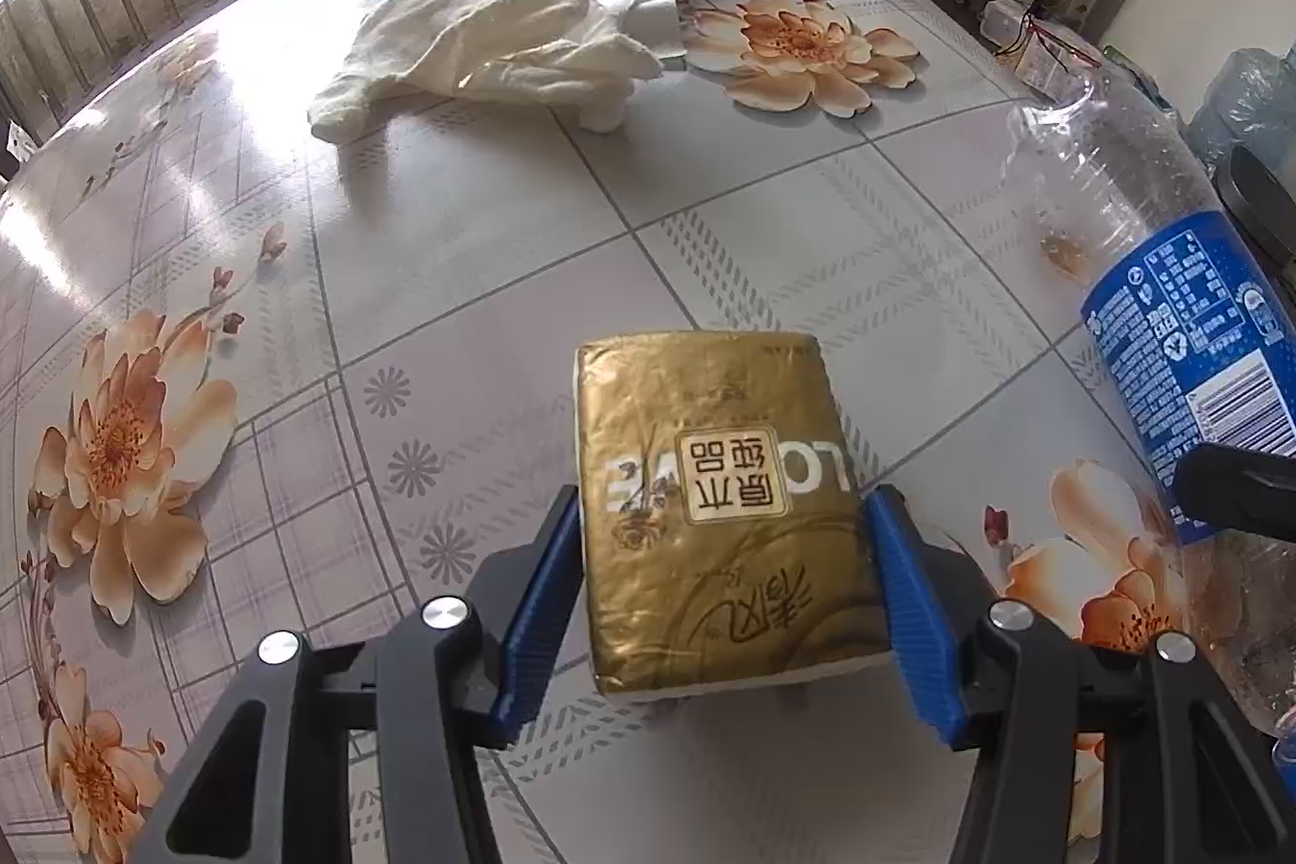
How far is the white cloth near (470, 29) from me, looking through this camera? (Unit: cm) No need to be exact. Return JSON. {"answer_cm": 18}
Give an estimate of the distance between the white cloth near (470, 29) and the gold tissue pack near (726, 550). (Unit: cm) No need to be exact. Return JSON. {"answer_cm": 19}
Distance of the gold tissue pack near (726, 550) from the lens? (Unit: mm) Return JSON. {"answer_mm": 96}
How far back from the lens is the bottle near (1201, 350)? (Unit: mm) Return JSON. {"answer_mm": 114}
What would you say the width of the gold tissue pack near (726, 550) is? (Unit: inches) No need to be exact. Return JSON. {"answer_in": 2}
